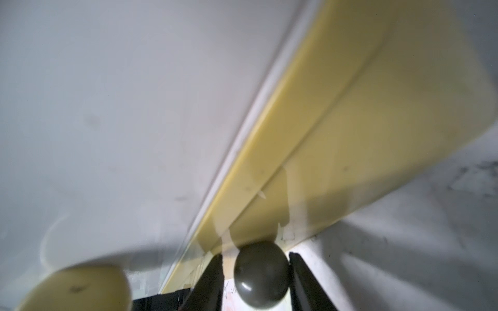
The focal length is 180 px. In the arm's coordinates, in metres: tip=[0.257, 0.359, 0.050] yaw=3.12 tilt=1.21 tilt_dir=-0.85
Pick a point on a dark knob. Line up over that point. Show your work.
Dark knob: pixel (260, 277)
Going straight down, the gripper lands at: (252, 260)
Error right in the picture ≈ 0.016 m
Error up in the picture ≈ -0.004 m
Picture right, in the arm's axes = (cos(yaw), sin(yaw)) = (cos(3.12), sin(3.12)) = (-1.000, 0.022)
Picture up, in the arm's axes = (-sin(yaw), cos(yaw)) = (-0.022, -1.000)
Move = error right × picture right + error up × picture up = 0.016 × (-1.000, 0.022) + (-0.004) × (-0.022, -1.000) = (-0.016, 0.004) m
New position = tip + move = (0.257, 0.359) + (-0.016, 0.004) = (0.241, 0.363) m
Length of the move = √((-0.016)² + 0.004²) = 0.016 m
Lined up to begin with (within 0.02 m)? 0.016 < 0.02, so yes
